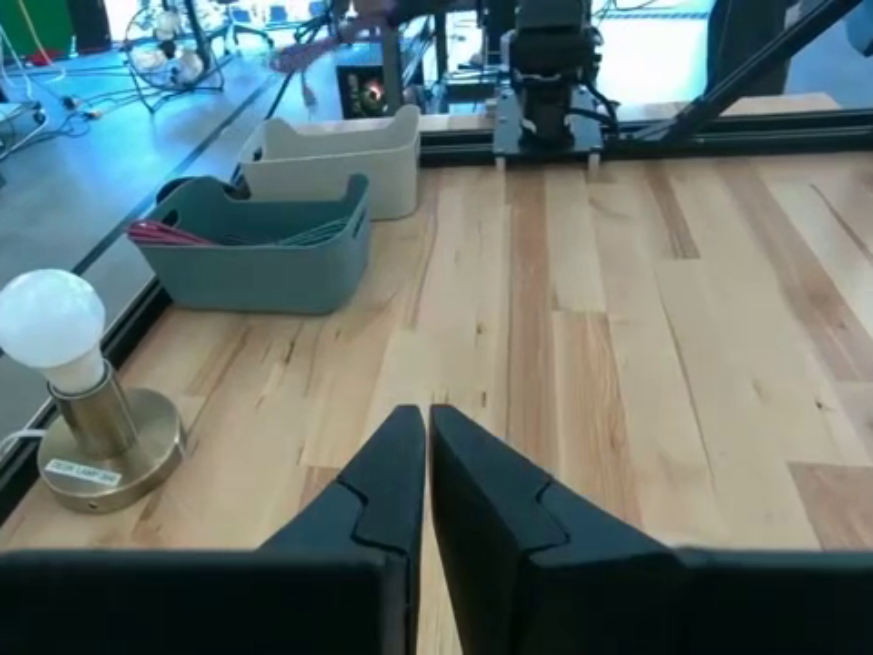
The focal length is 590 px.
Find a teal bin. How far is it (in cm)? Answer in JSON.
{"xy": [262, 273], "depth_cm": 50.6}
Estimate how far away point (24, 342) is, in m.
0.328
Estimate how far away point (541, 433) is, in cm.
40.0
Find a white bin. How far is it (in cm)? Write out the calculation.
Position in the image: (306, 164)
Opposite edges: (240, 162), (417, 162)
Size in the image = 417 - 240 = 177 px
Physical size ≈ 18.4 cm
Distance = focal length · physical size / size in the image = 590 · 18.4 / 177 = 61.3 cm
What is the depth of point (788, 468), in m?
0.353
